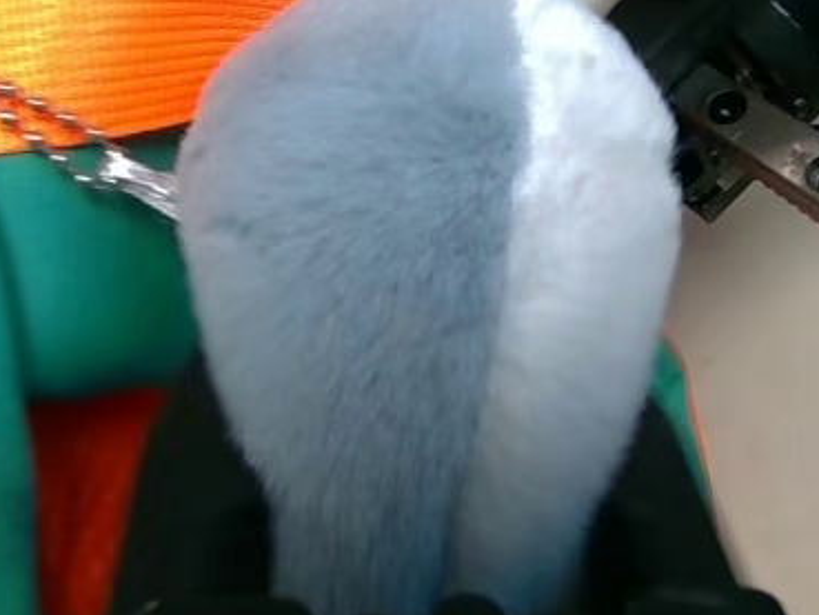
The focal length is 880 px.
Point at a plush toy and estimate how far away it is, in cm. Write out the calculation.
Position in the image: (431, 203)
Opposite edges: (201, 323), (678, 238)
Size in pixels = sqrt((678 - 201)^2 + (323 - 238)^2) = 485 px
True size ≈ 4.6 cm
Distance = focal length * true size / size in pixels = 880 * 4.6 / 485 = 8.3 cm
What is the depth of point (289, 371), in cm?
7.9
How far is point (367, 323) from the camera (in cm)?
7.7
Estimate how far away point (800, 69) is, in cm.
15.1
